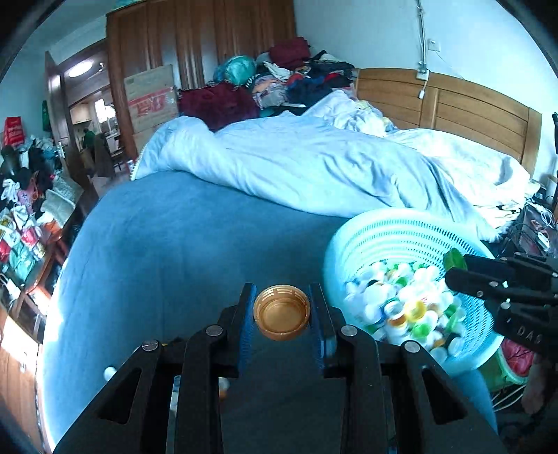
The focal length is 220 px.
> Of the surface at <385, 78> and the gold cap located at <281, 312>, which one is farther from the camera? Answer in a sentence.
The farther one is the surface at <385, 78>.
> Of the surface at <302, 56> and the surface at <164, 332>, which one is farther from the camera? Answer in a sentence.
The farther one is the surface at <302, 56>.
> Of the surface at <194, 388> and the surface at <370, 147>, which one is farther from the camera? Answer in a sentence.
The farther one is the surface at <370, 147>.
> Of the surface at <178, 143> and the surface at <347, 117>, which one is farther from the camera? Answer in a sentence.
The farther one is the surface at <347, 117>.
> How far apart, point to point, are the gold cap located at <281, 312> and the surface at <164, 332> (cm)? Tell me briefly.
33.7 cm
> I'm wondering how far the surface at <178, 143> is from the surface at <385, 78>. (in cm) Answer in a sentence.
I'd say 141.2 cm.
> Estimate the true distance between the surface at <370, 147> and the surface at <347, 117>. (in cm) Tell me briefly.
Around 57.2 cm, point to point.
